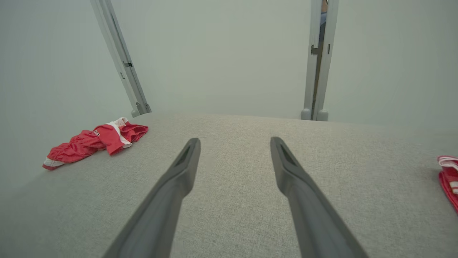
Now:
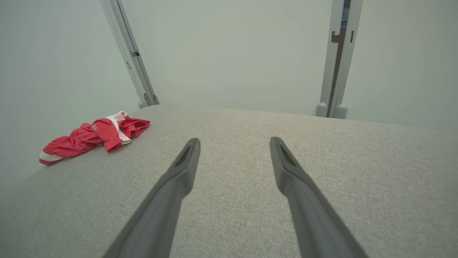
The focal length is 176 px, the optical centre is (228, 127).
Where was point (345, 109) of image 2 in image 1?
[326, 113]
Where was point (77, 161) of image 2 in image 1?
[80, 164]
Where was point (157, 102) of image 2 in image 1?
[149, 110]
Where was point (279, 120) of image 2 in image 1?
[266, 123]
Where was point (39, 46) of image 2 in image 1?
[36, 57]
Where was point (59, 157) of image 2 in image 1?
[62, 162]
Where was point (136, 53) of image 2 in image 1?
[129, 64]
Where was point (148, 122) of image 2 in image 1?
[146, 128]
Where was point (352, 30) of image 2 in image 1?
[329, 44]
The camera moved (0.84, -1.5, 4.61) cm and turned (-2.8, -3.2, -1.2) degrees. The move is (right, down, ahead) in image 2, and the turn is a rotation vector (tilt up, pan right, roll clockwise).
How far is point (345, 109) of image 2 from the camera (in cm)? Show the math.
In image 1: (326, 113)
Lens distortion: small
With the camera's turn undone = (326, 113) rotated by (2.8, 3.2, 1.2) degrees = (340, 106)
Parallax in x = 340 - 345 = -5 px, too small to triangulate
Estimated depth ≈ 68.5 cm
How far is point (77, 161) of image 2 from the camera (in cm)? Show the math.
In image 1: (80, 164)
Lens distortion: too large to triangulate
Estimated depth ≈ 38.7 cm
